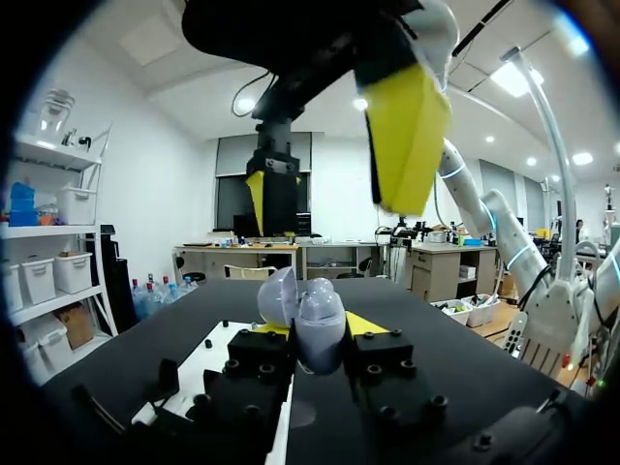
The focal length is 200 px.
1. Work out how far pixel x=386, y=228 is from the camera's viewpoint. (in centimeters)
242.1
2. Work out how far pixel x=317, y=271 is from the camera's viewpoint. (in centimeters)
271.6
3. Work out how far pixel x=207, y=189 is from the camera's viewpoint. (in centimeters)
290.8
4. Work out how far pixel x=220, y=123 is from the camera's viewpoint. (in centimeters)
233.3
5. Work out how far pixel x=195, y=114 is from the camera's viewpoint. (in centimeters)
193.6
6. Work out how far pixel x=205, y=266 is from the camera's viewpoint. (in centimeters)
283.9
